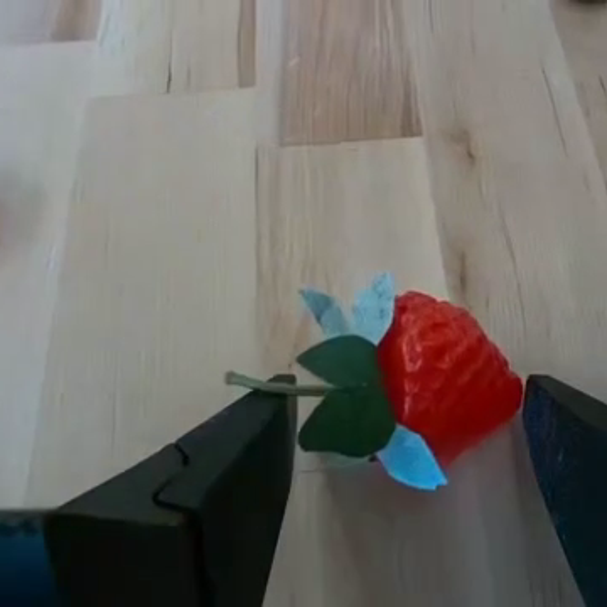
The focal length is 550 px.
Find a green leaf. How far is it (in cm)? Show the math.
Position in the image: (351, 424)
Edges: (347, 388), (347, 456)
Apparent size = 456 − 388 = 68 px
True size ≈ 1.2 cm
Depth = focal length × true size ÷ apparent size = 550 × 1.2 ÷ 68 = 9.7 cm
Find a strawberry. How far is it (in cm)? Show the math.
Position in the image: (452, 385)
Edges: (395, 317), (486, 434)
Apparent size = √((486 − 395)² + (434 − 317)²) = 148 px
True size ≈ 2.8 cm
Depth = focal length × true size ÷ apparent size = 550 × 2.8 ÷ 148 = 10.4 cm
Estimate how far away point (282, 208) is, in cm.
13.3
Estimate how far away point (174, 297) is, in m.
0.124
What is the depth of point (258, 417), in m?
0.084
